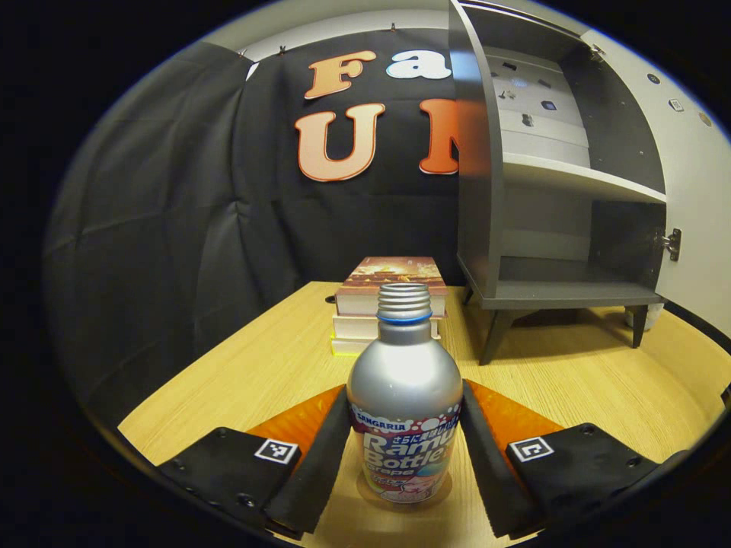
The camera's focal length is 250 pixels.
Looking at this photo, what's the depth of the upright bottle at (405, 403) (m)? 0.092m, roughly.
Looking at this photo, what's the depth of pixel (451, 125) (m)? 0.560m, roughly.
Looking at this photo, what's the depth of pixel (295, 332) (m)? 0.488m, roughly.
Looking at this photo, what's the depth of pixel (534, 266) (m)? 0.395m, roughly.
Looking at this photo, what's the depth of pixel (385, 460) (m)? 0.097m, roughly.
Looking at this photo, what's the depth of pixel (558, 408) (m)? 0.192m, roughly.
